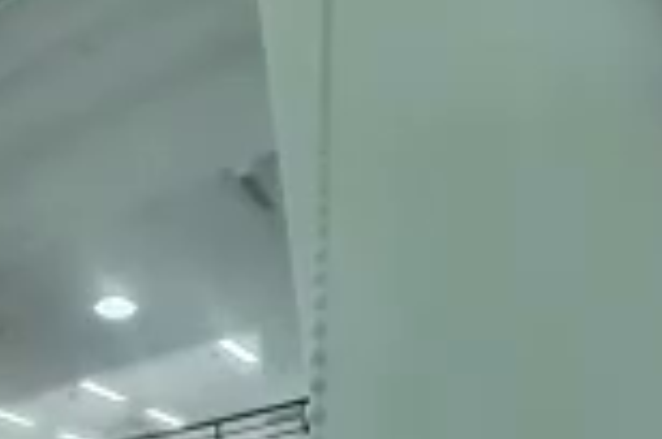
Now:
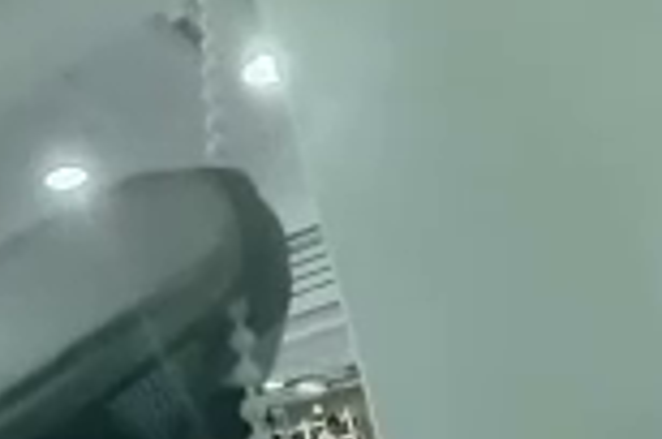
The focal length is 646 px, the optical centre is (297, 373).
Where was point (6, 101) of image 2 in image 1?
[66, 231]
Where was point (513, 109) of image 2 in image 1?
[532, 390]
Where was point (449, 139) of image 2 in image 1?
[460, 414]
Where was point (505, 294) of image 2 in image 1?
out of view
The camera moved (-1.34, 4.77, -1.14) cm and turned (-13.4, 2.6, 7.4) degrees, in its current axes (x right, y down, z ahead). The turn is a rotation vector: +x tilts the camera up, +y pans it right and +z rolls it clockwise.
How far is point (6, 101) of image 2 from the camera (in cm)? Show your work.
Same point in image 1: (66, 231)
Lens distortion: too large to triangulate
Depth: about 193.8 cm
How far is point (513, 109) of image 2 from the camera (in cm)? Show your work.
Same point in image 1: (532, 390)
Lens distortion: too large to triangulate
Depth: about 24.6 cm
